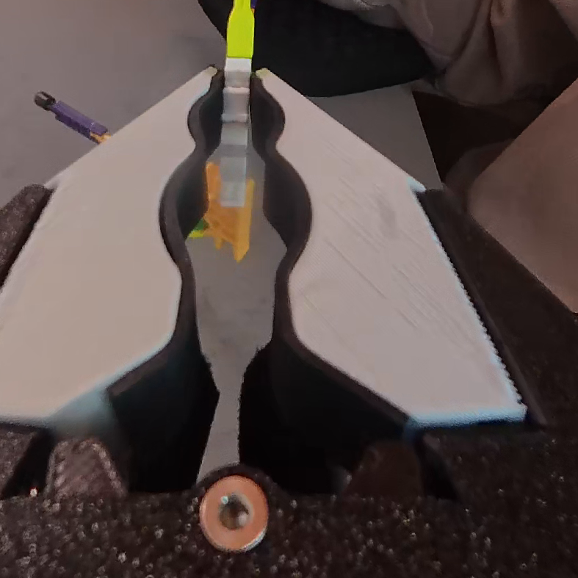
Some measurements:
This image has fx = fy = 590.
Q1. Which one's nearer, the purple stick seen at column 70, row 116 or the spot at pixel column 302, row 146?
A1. The spot at pixel column 302, row 146

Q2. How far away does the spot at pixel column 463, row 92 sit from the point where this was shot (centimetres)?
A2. 43.9cm

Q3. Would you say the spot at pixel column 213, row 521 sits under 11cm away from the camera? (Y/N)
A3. Y

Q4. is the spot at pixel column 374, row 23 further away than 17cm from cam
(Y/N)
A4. Y

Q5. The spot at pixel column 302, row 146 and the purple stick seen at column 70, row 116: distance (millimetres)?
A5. 183mm

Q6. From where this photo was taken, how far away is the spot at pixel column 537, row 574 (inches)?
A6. 2.3in

